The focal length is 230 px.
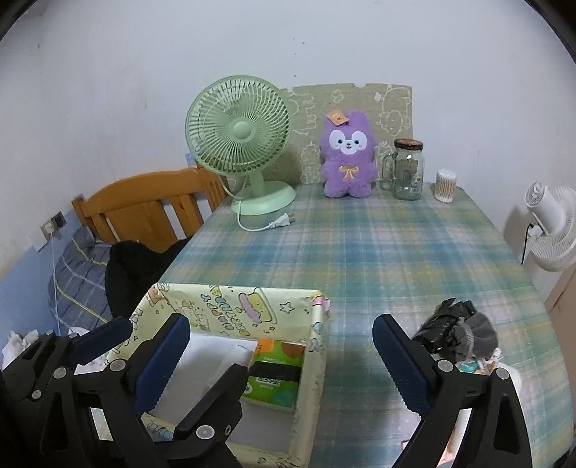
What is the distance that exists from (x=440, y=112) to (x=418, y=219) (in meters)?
0.33

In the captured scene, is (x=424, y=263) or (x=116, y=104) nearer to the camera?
(x=424, y=263)

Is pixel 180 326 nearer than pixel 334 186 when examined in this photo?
Yes

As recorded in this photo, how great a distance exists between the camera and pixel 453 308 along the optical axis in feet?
0.70

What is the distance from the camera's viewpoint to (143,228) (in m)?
0.85

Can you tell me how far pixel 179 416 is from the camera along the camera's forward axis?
177 millimetres

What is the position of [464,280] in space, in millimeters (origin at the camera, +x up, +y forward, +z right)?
(-66, 287, 280)

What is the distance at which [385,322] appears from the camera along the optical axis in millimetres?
97

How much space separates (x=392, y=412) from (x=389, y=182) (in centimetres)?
56.1

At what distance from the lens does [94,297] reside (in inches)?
25.01

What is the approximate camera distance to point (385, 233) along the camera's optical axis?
0.42m

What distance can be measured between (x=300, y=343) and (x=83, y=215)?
1314 mm

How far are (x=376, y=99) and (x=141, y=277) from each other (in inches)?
36.15

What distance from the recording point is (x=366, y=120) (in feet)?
1.71

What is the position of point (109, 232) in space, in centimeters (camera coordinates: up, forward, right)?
(2.7, 93.5, -90.5)

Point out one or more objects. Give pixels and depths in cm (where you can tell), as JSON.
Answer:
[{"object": "green tissue pack", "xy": [275, 373], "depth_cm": 19.8}, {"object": "green desk fan", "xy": [245, 138], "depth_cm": 41.7}, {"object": "purple plush", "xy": [348, 155], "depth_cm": 51.3}, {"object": "plaid table", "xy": [377, 255], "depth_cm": 37.1}, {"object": "yellow cartoon-print box", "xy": [229, 305], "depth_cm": 22.7}, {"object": "white fan", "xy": [556, 227]}]

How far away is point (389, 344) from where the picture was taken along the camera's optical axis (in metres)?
0.09

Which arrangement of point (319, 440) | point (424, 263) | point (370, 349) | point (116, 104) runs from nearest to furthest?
point (319, 440), point (370, 349), point (424, 263), point (116, 104)
